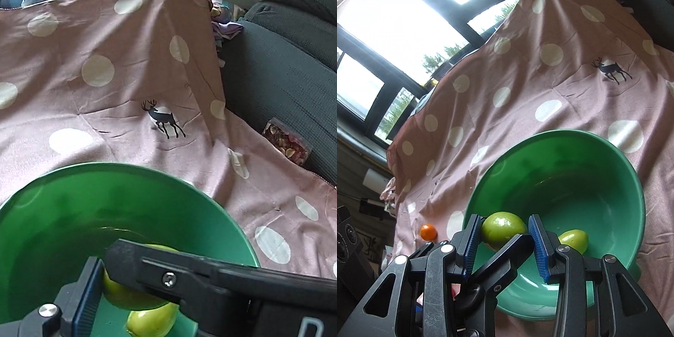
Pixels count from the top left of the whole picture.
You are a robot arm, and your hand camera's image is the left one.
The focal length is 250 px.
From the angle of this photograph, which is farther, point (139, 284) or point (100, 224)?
point (100, 224)

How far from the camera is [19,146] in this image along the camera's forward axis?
12.30 inches

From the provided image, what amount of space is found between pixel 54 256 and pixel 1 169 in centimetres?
15.7

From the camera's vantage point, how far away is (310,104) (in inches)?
22.23

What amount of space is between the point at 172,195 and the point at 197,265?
6.36 inches

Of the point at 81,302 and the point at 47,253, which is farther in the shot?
the point at 47,253

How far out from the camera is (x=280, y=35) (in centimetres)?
69.0

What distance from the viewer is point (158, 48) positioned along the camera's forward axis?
0.49 meters

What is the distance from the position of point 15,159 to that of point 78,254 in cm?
17.6

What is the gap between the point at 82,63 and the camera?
45.0 cm

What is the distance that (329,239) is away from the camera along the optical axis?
15.81 inches

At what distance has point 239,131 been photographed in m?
0.58

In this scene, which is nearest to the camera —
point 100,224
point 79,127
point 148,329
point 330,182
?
point 148,329

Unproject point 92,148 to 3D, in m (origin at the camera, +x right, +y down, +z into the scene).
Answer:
(-0.109, -0.031, 0.346)

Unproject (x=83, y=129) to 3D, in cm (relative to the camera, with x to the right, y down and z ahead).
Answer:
(-13.9, -6.8, 39.1)

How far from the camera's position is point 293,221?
403 mm

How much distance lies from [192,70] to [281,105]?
0.812 feet
